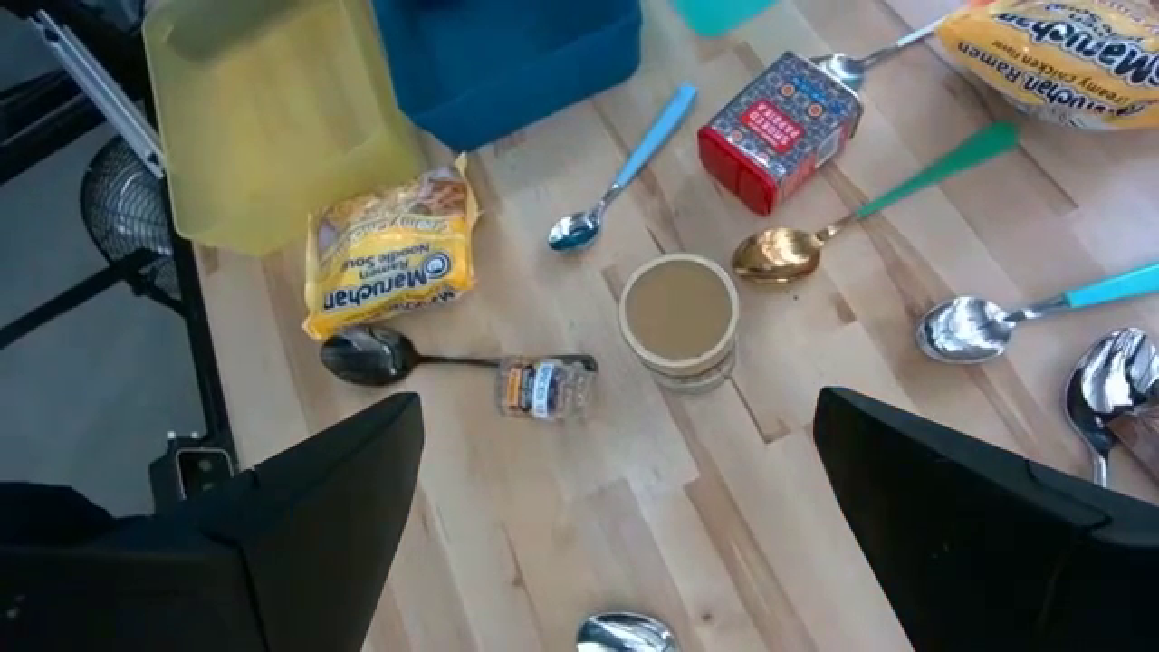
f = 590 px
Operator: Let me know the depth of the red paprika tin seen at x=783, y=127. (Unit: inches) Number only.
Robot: 14.4
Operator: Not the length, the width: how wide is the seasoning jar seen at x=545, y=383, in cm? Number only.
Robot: 3.9
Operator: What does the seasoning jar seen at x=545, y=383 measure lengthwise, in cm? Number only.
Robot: 6.2
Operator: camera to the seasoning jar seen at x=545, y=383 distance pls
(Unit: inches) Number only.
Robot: 14.5
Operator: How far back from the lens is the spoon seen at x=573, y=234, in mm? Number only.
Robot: 415
